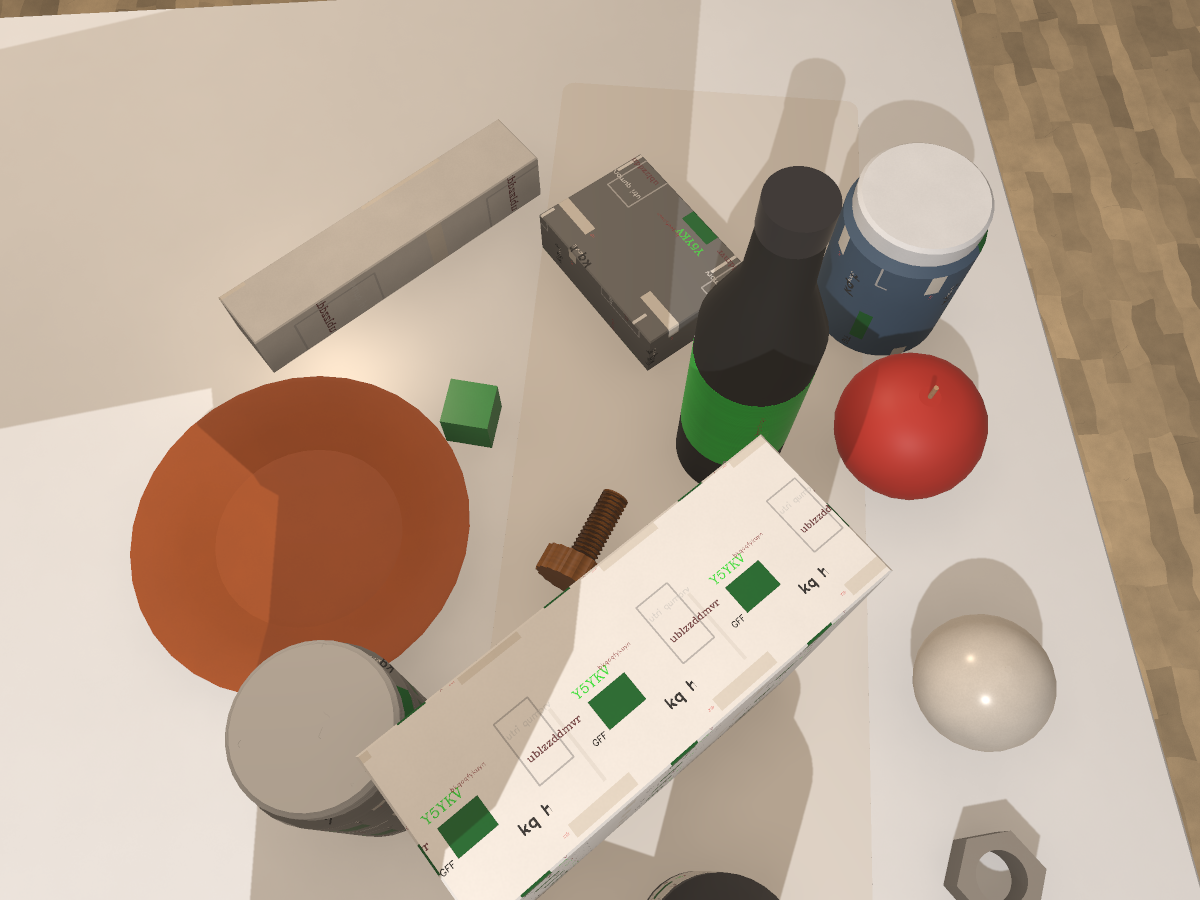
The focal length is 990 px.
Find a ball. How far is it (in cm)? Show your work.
Pixel: (984, 682)
Edge pixels: (937, 730), (1031, 636)
Apparent size = sqrt((1031 - 937)^2 + (730 - 636)^2) = 133 px
True size ≈ 6.4 cm
Distance = focal length * true size / apparent size = 990 * 6.4 / 133 = 47.6 cm
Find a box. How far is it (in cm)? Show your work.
Pixel: (383, 245)
Edge pixels: (245, 336), (527, 148)
Apparent size = sqrt((527 - 245)^2 + (336 - 148)^2) = 339 px
True size ≈ 20.6 cm
Distance = focal length * true size / apparent size = 990 * 20.6 / 339 = 60.2 cm
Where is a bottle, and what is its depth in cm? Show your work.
Pixel: (761, 327)
Edge pixels: (698, 314), (827, 338)
Apparent size = sqrt((827 - 698)^2 + (338 - 314)^2) = 131 px
True size ≈ 5.8 cm
Distance = focal length * true size / apparent size = 990 * 5.8 / 131 = 43.8 cm
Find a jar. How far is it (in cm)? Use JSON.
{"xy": [317, 736], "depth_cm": 37.6}
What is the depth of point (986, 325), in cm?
60.8
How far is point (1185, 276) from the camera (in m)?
1.375
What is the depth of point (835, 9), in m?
0.709
